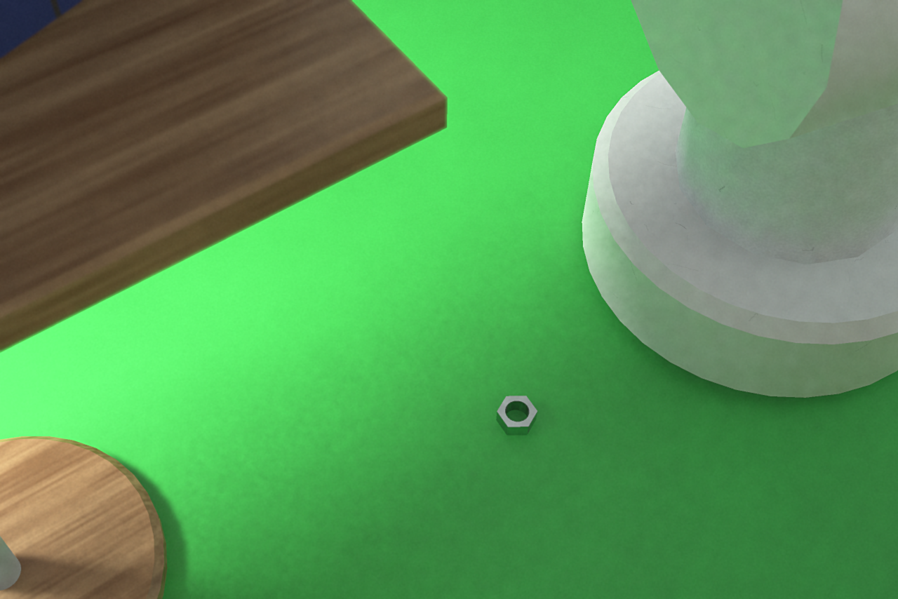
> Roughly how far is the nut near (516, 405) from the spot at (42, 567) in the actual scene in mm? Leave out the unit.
129
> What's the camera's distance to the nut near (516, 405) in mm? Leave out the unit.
316
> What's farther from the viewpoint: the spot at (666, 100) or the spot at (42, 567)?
spot at (666, 100)
